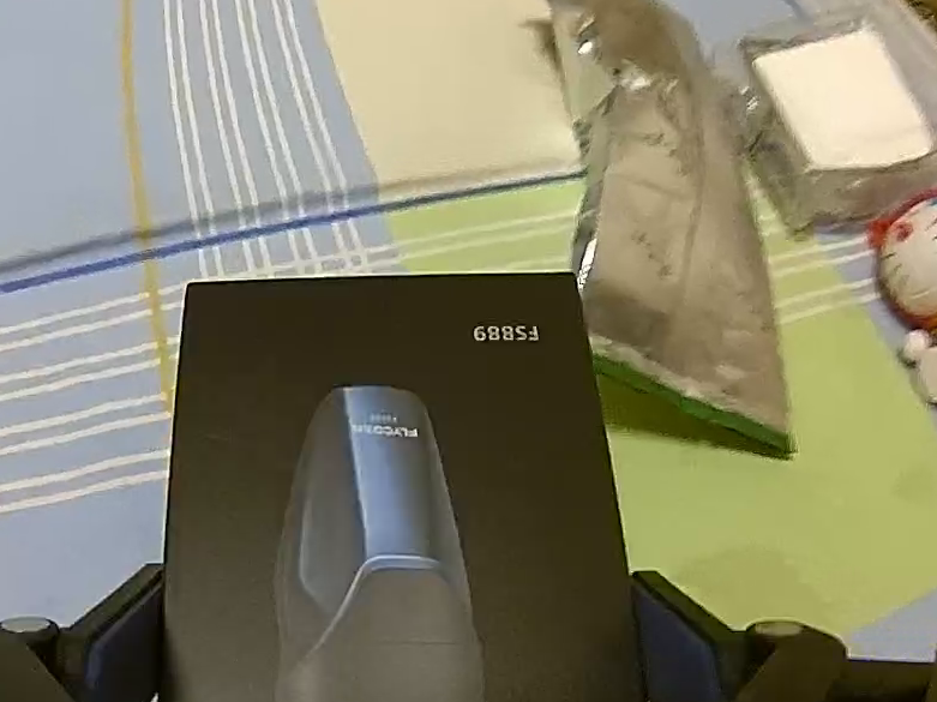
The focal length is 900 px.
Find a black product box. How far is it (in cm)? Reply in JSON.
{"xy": [400, 627], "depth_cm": 13.3}
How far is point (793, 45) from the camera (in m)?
0.295
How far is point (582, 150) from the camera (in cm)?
30.2
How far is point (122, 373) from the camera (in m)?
0.242
